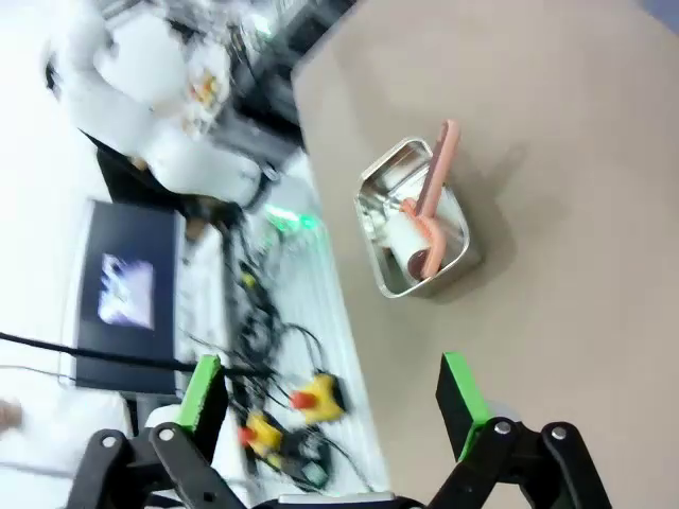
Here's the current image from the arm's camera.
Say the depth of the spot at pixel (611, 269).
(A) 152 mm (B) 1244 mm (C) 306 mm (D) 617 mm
C
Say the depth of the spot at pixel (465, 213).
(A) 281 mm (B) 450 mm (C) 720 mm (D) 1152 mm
B
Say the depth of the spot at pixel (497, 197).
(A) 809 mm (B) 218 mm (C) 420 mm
C
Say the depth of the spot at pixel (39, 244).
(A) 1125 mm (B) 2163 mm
B
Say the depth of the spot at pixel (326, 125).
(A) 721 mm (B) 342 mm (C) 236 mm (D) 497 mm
A
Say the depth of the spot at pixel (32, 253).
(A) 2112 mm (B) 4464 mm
A
